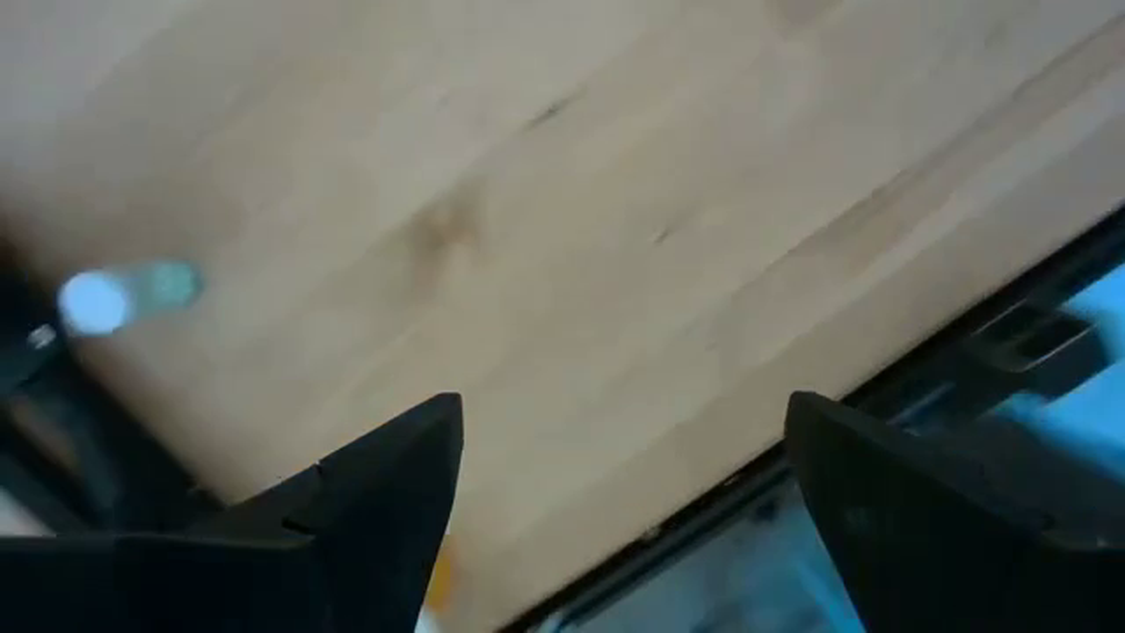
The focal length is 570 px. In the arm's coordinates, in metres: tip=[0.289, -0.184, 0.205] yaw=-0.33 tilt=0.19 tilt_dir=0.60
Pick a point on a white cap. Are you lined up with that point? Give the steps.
White cap: at (95, 301)
Going straight down, the gripper lands at: (544, 281)
Offset right in the image: about -0.201 m
Offset up in the image: about 0.002 m
Image right, in the arm's axes = (cos(yaw), sin(yaw)) = (cos(-0.33), sin(-0.33)) = (0.946, -0.324)
Image up, in the arm's axes = (-sin(yaw), cos(yaw)) = (0.324, 0.946)
Move = offset right * image right + offset up * image up = -0.201 * (0.946, -0.324) + 0.002 * (0.324, 0.946) = (-0.189, 0.067) m
Goal = tip + move = (0.289, -0.184) + (-0.189, 0.067) = (0.100, -0.117) m
Distance to move = sqrt((-0.189)^2 + 0.067^2) = 0.201 m
Lined up (within 0.02 m)? 0.201 >= 0.02, so no
